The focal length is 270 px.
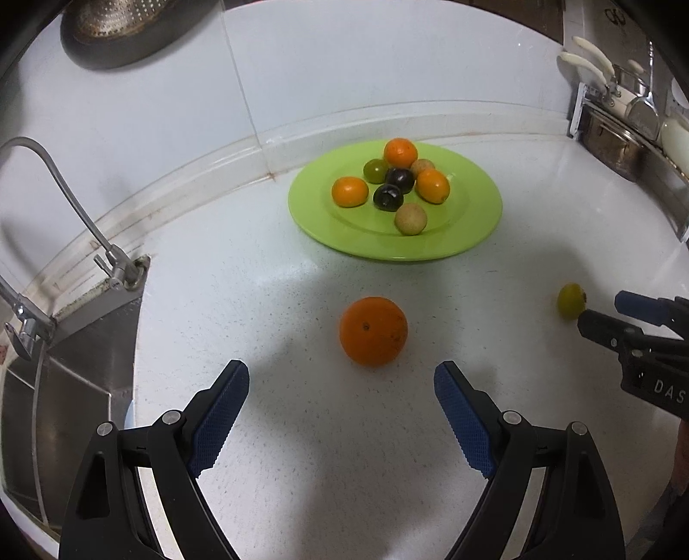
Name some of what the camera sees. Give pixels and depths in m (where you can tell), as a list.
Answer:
- green plate (478, 207): 0.218 m
- curved tap (65, 190)
- sink (65, 388)
- loose orange (373, 331): 0.141 m

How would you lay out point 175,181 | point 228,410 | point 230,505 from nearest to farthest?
1. point 228,410
2. point 230,505
3. point 175,181

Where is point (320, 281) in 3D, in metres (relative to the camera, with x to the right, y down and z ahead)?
(-0.017, -0.008, 0.207)

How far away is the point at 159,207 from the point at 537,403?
454 mm

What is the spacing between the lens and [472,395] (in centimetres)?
8.1

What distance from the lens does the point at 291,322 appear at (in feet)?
0.62

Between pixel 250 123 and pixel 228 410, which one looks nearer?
pixel 228 410

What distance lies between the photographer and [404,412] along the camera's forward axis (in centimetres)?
14.2

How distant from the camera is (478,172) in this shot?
247 millimetres

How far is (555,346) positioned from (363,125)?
0.34m

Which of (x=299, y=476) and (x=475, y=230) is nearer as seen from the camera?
(x=299, y=476)

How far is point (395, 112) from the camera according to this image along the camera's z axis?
31.0cm

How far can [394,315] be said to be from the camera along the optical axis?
14.6 centimetres

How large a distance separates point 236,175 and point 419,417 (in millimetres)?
337

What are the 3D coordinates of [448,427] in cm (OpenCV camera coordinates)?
(6.3, 7.9, 13.2)

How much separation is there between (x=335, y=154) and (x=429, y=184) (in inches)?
5.28

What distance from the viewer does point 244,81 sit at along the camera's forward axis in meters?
0.22

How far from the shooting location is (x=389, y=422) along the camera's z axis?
140 mm
